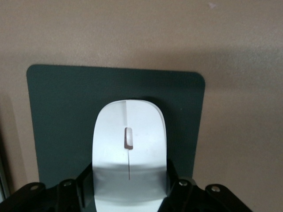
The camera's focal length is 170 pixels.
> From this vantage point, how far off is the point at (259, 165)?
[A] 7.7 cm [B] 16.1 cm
B
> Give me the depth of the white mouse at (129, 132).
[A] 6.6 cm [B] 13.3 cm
B
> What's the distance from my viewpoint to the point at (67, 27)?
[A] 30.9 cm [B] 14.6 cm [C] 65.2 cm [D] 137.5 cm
B
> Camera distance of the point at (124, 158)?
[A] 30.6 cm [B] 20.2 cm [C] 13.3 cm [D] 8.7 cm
C
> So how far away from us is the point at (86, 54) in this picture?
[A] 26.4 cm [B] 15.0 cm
B
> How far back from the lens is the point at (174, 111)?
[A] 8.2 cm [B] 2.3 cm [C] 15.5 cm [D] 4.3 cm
C
